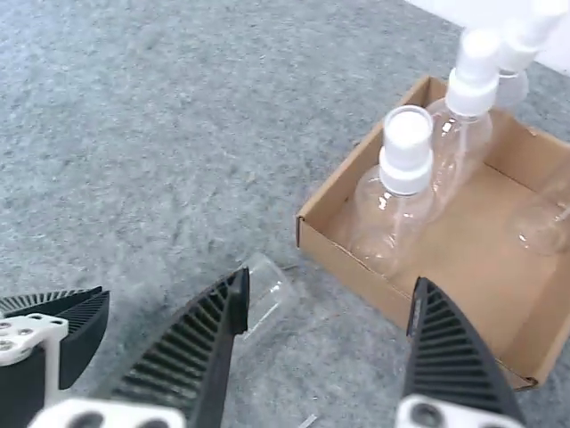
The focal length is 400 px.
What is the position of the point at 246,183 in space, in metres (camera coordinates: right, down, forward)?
(-0.040, -0.027, 0.339)

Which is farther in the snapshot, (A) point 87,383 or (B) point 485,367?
(A) point 87,383

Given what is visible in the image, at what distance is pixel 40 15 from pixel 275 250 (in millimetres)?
413

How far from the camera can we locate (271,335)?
0.266 meters

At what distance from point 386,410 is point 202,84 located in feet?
1.089

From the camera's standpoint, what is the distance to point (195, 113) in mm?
382

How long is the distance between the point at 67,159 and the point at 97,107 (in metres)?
0.066

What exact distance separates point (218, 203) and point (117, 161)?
10.0cm

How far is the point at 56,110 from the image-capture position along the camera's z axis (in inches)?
15.09

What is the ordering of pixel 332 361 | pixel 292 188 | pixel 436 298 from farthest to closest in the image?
1. pixel 292 188
2. pixel 332 361
3. pixel 436 298

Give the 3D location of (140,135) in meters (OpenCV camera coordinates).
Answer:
(-0.138, -0.071, 0.363)

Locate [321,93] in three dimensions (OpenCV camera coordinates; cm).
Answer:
(2.9, -12.2, 40.3)

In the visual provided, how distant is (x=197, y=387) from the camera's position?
0.086 m

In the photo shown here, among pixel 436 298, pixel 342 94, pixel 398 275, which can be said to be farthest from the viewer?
pixel 342 94

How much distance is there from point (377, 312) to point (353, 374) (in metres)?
0.044

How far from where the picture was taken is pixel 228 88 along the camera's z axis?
40.4cm

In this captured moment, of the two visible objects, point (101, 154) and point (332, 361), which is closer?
point (332, 361)

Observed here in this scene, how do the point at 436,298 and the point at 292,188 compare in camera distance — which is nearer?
the point at 436,298

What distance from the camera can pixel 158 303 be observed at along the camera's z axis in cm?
28.1

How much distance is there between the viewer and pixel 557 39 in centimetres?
40.7

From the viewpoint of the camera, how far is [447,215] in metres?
0.319

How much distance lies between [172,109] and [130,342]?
218mm

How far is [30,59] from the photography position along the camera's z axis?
0.428 metres
